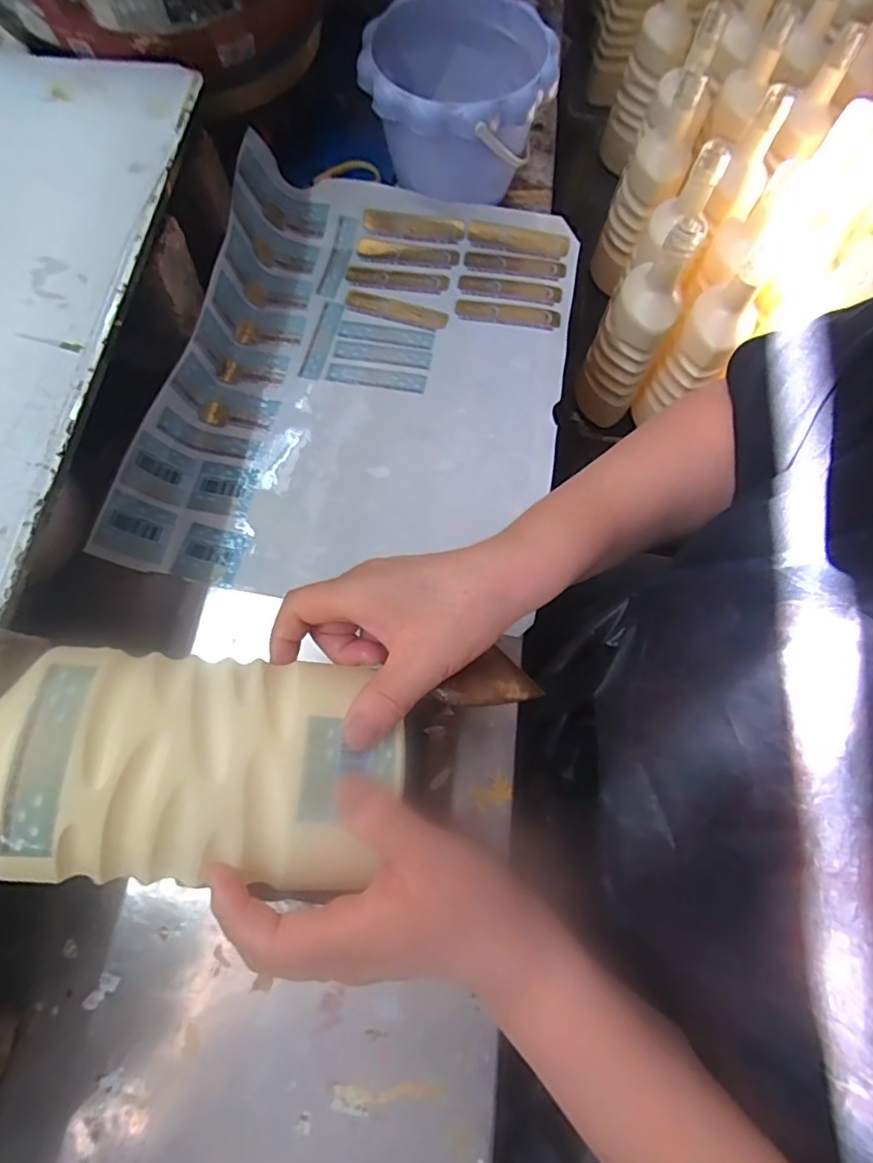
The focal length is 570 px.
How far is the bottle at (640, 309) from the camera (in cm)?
66.2
